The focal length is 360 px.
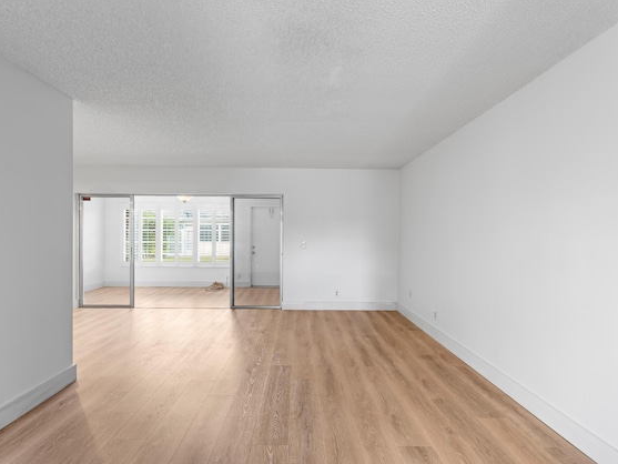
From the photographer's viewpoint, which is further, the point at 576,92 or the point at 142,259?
the point at 142,259

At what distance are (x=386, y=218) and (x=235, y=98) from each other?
13.9 feet

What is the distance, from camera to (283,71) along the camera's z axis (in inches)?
105

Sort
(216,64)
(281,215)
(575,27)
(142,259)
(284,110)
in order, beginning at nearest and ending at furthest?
(575,27) < (216,64) < (284,110) < (281,215) < (142,259)

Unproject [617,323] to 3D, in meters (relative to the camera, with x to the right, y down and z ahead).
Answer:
(1.78, 0.53, 2.12)

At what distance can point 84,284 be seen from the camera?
6593mm

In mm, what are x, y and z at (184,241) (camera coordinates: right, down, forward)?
(-3200, 240, 9055)

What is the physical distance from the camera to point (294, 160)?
5.93m

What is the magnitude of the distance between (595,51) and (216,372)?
389 centimetres

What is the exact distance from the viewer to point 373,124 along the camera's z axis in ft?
13.1

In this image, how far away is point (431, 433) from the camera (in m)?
2.50

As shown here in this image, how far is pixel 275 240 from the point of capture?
6.80 metres

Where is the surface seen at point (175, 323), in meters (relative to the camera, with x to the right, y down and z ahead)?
(-2.09, 1.43, 5.51)

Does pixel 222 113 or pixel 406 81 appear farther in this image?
pixel 222 113

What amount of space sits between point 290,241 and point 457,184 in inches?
129

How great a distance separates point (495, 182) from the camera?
343 cm

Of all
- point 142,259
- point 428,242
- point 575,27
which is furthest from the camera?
point 142,259

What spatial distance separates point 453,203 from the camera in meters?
4.37

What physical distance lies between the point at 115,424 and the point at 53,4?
268cm

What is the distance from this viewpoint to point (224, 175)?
21.5 ft

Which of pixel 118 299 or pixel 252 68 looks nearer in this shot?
pixel 252 68

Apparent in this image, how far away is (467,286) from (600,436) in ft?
6.03

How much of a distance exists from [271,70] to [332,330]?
12.3 ft
